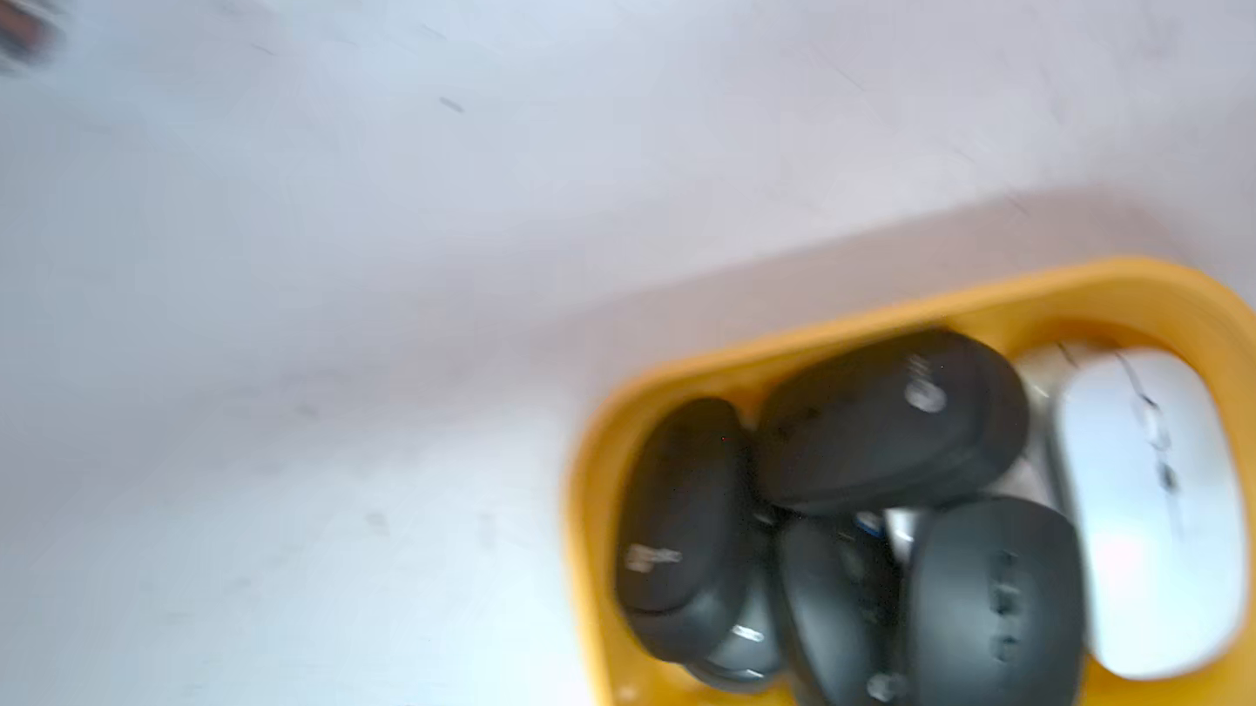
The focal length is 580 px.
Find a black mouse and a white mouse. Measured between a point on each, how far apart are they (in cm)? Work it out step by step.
Black mouse: at (996, 581), depth ≈ 19.7 cm
White mouse: at (1152, 494), depth ≈ 20.0 cm
Offset in the image plane ≈ 6.2 cm
Depth offset = 20.0 − 19.7 = 0.3 cm
Total distance = √(offset in the image plane² + depth offset²) = √(6.2² + 0.3²) = 6.2 cm
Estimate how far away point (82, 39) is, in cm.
30.8
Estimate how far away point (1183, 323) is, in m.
0.211
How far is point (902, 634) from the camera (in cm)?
20.7
